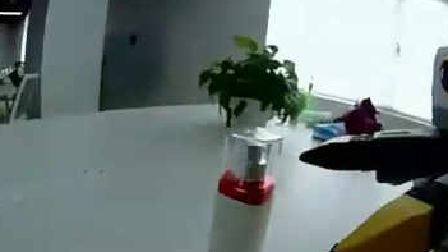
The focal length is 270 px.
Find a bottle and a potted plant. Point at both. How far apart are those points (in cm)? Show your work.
Bottle: at (241, 209), depth ≈ 19.6 cm
Potted plant: at (262, 79), depth ≈ 87.3 cm
Difference in the image plane ≈ 32.9 cm
Depth difference = 87.3 − 19.6 = 67.7 cm
Straight-line distance = √(difference in the image plane² + depth difference²) = √(32.9² + 67.7²) = 75.3 cm
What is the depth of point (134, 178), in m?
0.49
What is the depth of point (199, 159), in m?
0.65
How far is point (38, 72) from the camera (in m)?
2.14
